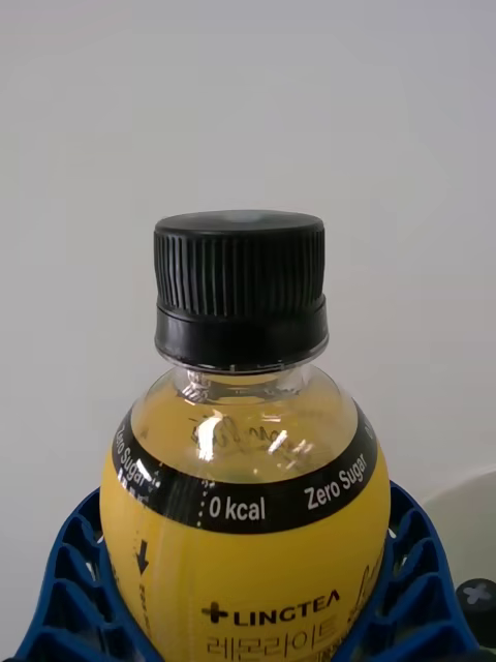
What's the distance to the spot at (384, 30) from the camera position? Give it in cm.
Approx. 33.6 cm.

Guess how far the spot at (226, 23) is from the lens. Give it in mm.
Approx. 344 mm.

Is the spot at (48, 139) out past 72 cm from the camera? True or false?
False.

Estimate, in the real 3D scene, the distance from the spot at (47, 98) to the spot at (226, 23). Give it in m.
Approx. 0.171 m.

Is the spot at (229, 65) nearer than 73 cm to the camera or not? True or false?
True.

